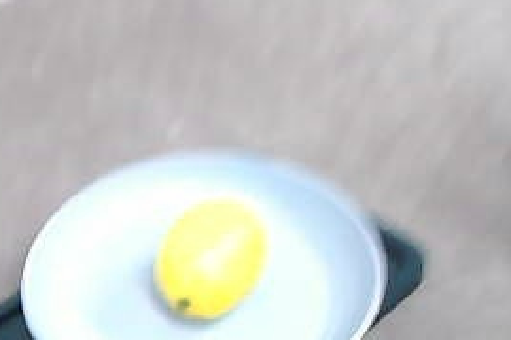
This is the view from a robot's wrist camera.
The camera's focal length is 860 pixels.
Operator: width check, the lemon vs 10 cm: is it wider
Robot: no
